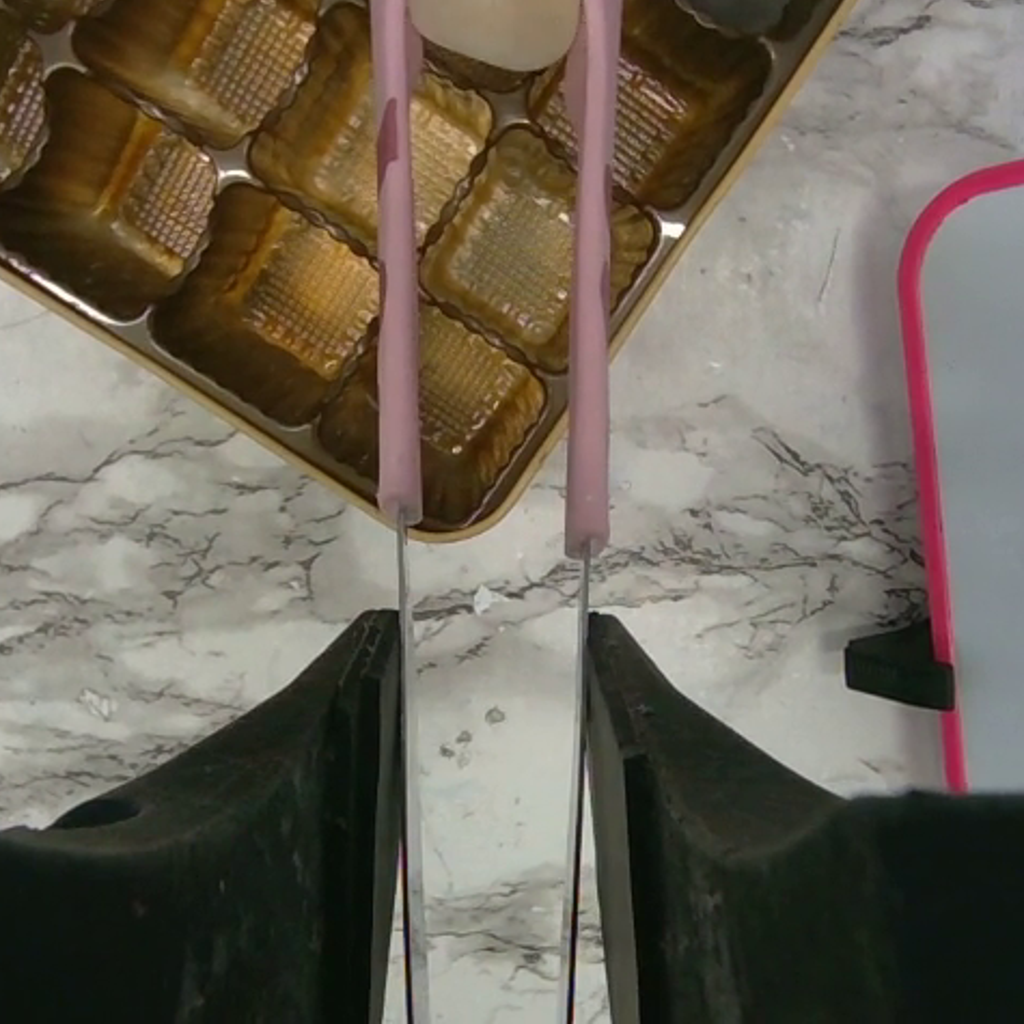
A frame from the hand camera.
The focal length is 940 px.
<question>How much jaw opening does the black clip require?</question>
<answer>Probably around 28 mm.</answer>
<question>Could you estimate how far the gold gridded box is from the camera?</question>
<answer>230 mm or so.</answer>
